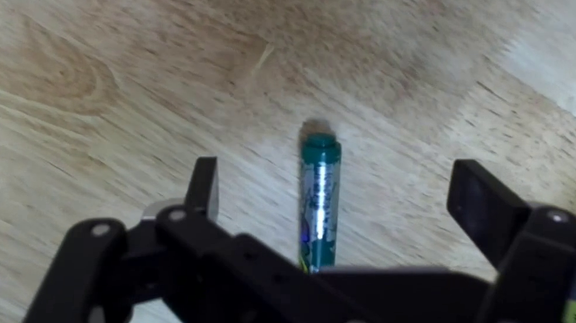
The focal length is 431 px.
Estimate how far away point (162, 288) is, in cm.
11.5
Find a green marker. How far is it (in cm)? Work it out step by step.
Position in the image: (320, 202)
Edges: (298, 201), (339, 203)
Size in pixels = √((339 − 298)² + (203 − 201)²) = 41 px
Physical size ≈ 2.0 cm
Distance = focal length × physical size ÷ size in pixels = 431 × 2.0 ÷ 41 = 21.0 cm
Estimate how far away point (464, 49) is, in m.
0.214
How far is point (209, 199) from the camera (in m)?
0.128
